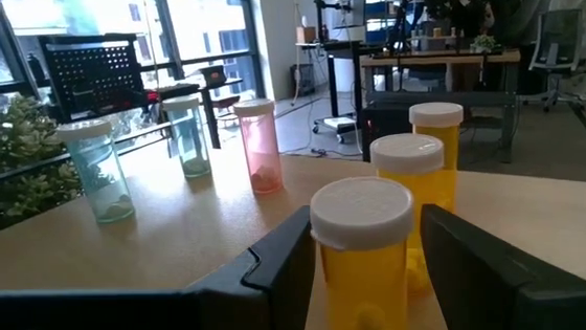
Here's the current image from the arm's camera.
[request] Estimate how far from the lens the pink bottle at (254,111) is. Report lengths in centimetres.
[reply] around 21.5 cm
[request] Tell me whether the pink bottle at (254,111) sits left of the fingers. Reply YES or NO.
[reply] YES
[request] Give the horizontal offset in the image from the fingertips to the white cap at (361,215). Report lengths in centimetres.
[reply] left 0.6 cm
